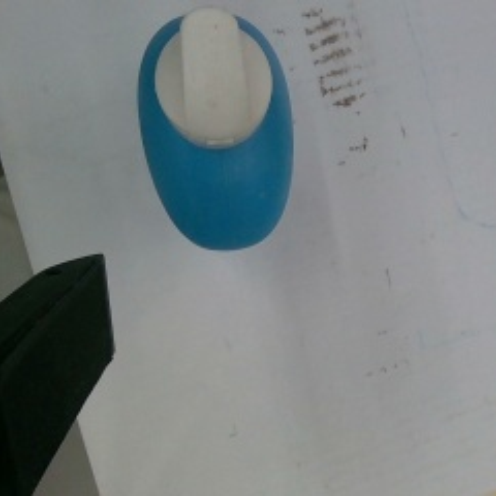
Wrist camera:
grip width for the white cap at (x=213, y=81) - 3 cm.
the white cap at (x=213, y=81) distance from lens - 12 cm.
